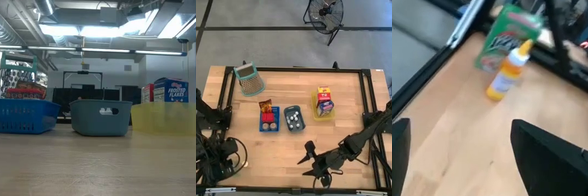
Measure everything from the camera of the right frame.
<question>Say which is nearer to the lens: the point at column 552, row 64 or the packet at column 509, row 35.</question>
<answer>Depth-wise, of the point at column 552, row 64 and the packet at column 509, row 35, the nearer is the packet at column 509, row 35.</answer>
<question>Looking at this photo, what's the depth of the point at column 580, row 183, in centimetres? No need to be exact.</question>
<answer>The distance between the lens and the point at column 580, row 183 is 7 centimetres.</answer>
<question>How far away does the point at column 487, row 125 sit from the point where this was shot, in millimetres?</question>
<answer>Measured from the camera, the point at column 487, row 125 is 392 millimetres away.</answer>
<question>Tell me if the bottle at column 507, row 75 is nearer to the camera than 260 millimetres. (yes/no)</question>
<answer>no</answer>
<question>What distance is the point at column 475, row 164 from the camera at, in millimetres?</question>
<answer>From the viewpoint of this photo, the point at column 475, row 164 is 337 millimetres away.</answer>
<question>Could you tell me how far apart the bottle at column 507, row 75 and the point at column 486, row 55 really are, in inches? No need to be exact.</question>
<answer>Measured point to point, the bottle at column 507, row 75 and the point at column 486, row 55 are 3 inches apart.</answer>
